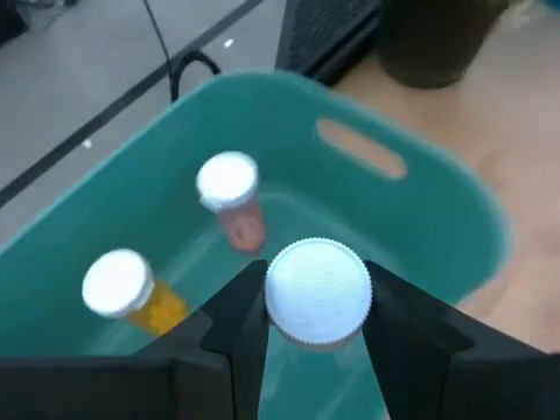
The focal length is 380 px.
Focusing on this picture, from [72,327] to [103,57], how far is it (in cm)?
177.6

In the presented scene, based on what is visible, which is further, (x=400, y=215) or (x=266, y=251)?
(x=266, y=251)

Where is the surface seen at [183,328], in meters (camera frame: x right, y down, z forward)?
(-0.017, 0.021, 0.068)

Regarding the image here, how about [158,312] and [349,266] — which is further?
[158,312]

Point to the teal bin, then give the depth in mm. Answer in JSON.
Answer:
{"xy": [417, 210], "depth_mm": 167}

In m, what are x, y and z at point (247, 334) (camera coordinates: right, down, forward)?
(-0.006, 0.024, 0.072)

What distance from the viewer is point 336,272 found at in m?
0.088

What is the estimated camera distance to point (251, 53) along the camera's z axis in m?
1.524

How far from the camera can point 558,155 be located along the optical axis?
228 millimetres

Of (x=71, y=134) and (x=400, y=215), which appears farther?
(x=71, y=134)

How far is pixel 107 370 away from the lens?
3.5 centimetres

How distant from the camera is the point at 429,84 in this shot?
26.2cm

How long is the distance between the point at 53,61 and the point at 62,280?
1899 millimetres

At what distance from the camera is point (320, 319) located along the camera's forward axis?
8.5 centimetres

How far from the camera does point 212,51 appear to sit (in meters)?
1.561

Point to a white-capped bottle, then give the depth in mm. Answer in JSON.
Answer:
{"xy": [317, 291], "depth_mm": 87}

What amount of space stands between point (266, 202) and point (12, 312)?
0.445ft

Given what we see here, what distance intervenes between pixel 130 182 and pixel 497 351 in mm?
153

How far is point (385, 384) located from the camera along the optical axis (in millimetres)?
85
